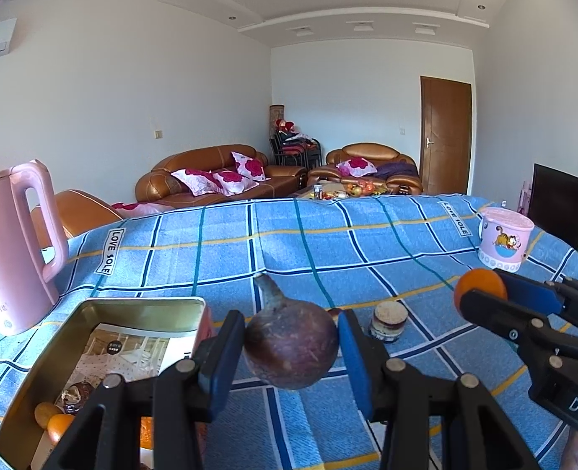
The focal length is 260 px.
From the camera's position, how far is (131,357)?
0.613ft

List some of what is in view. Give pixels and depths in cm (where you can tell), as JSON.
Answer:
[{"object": "pink kettle", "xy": [9, 245]}, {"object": "small jar", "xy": [387, 322], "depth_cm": 20.0}, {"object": "open metal tin", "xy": [139, 305], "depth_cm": 20.7}, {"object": "dull purple-brown round fruit", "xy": [291, 352], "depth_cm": 10.1}, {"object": "blue checked worktop", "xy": [281, 241], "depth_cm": 36.3}]

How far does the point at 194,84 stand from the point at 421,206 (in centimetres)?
316.4

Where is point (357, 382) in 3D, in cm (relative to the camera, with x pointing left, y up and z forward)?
(-2.4, -5.1, 7.7)

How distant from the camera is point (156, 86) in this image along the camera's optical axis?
7.042 ft

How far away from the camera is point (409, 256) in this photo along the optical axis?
1.156ft

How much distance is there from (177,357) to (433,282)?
0.30 meters

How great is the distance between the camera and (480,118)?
2.88 meters

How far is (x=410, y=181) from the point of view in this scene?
2984 millimetres

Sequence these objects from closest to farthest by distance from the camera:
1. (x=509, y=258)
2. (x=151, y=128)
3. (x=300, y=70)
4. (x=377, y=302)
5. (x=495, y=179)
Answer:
(x=377, y=302) < (x=509, y=258) < (x=151, y=128) < (x=495, y=179) < (x=300, y=70)

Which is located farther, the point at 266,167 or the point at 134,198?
the point at 266,167

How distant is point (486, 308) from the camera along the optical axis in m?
0.10

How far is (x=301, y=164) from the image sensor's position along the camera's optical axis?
3837mm

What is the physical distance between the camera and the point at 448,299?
0.25 m

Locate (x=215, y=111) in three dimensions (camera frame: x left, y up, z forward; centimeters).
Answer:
(97.2, 165.5, 304.6)

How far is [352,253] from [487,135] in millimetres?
4039

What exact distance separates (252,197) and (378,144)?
7.583 ft

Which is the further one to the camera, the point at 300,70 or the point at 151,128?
the point at 300,70
